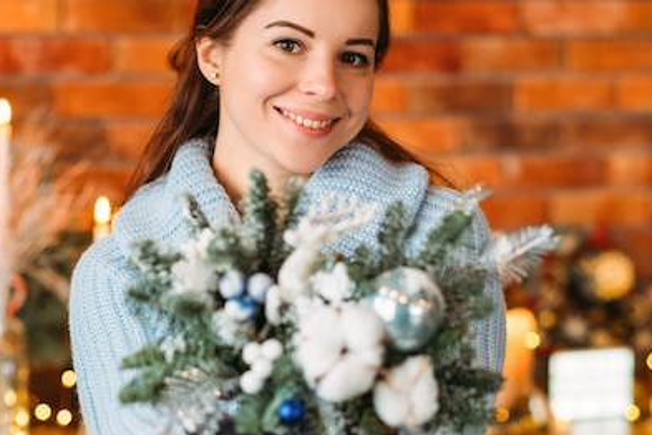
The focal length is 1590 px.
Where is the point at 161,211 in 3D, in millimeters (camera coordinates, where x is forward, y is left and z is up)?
(1645, 170, 6)

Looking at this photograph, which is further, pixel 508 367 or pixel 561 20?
pixel 561 20

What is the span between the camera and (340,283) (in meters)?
1.22

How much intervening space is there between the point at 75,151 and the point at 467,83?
2.50 feet

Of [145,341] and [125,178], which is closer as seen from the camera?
[145,341]

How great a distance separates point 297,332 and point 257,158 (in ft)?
1.46

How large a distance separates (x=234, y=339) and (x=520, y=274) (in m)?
0.29

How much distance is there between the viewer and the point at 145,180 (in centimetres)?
179

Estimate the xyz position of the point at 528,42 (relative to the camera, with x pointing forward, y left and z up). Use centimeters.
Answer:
(305, -39, 34)

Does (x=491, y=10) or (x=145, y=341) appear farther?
(x=491, y=10)

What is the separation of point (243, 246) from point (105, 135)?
1491 mm

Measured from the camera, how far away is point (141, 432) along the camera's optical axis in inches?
56.9

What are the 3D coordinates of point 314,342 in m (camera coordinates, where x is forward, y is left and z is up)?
(1.20, 0.01, -0.09)

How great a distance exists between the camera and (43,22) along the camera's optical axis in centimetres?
266

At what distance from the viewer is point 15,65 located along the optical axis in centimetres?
265

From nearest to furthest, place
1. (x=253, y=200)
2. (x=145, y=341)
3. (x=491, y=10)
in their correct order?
(x=253, y=200), (x=145, y=341), (x=491, y=10)

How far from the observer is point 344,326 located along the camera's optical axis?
1.20 meters

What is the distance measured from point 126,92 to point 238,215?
3.83ft

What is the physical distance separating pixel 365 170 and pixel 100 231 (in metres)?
0.59

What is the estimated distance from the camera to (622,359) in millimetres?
2806

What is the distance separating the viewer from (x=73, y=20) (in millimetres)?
2684

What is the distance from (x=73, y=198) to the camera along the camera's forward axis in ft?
8.86

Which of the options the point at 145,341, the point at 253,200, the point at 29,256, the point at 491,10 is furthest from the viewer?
the point at 491,10
